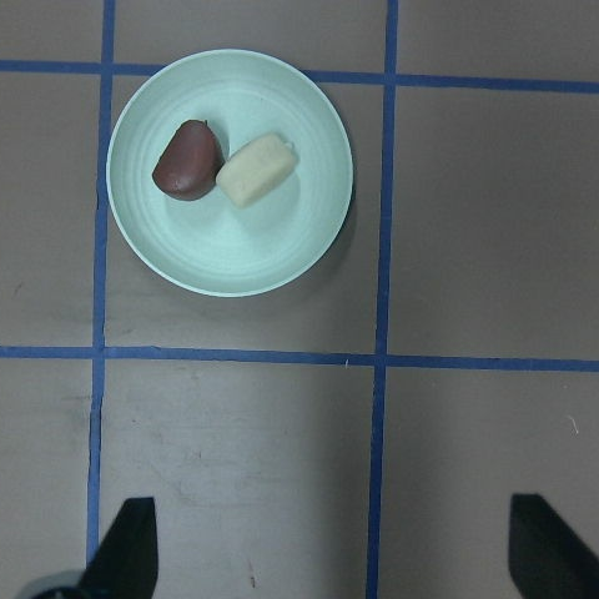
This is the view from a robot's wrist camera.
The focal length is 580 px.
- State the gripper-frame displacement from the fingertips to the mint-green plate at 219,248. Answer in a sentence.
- The hand-frame displacement from the fingertips to the mint-green plate at 219,248 is 68 millimetres to the left, 67 millimetres up and 339 millimetres forward.
